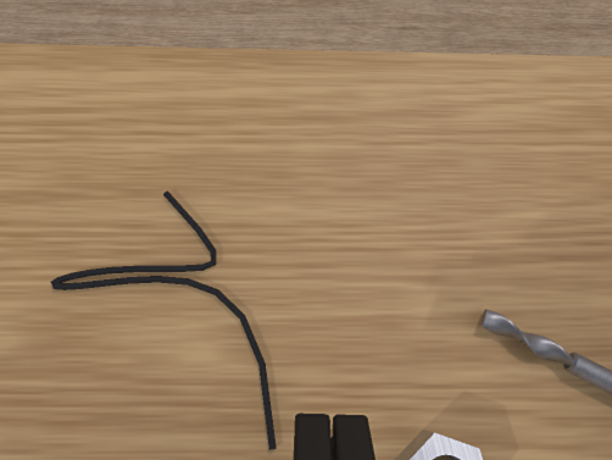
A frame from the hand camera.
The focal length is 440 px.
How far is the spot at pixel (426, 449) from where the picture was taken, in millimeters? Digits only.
176
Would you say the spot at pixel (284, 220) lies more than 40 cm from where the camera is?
no
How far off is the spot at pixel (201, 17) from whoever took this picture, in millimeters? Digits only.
1454
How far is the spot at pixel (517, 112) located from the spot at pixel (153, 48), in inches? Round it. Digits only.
8
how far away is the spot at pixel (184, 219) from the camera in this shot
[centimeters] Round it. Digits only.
22
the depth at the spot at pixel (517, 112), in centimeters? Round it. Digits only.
25
